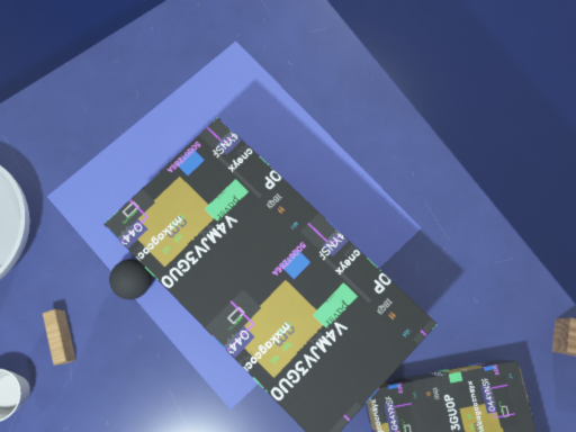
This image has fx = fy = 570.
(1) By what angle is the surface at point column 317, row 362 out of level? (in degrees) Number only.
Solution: 0
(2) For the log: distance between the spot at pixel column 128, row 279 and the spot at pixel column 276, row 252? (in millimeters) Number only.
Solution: 158
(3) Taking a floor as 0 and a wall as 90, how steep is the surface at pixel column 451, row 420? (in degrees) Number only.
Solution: 0
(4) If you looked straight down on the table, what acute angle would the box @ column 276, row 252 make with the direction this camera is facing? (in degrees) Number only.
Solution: 48
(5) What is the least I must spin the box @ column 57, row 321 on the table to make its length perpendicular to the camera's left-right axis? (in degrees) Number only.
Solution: 19
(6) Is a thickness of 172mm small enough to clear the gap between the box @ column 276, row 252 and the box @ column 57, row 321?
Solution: no
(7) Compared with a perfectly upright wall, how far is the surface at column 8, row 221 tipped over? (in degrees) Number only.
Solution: 90
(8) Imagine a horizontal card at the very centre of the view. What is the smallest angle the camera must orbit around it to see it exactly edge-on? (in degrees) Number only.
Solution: 78
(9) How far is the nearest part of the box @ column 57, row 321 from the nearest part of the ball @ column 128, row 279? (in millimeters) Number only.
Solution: 55
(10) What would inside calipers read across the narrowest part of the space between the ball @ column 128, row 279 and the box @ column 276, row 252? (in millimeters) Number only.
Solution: 5
